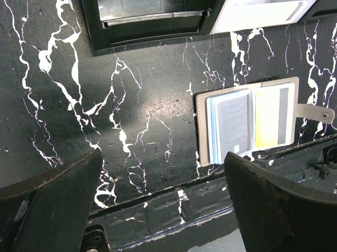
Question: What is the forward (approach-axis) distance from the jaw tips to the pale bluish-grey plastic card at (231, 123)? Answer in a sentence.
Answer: I'd say 10.0 cm.

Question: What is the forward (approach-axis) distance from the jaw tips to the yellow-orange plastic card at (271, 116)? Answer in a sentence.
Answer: I'd say 12.1 cm.

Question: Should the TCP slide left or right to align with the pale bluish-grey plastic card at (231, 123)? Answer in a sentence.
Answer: That's right.

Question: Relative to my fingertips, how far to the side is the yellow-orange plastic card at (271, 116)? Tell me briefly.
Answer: 15.3 cm to the right or so.

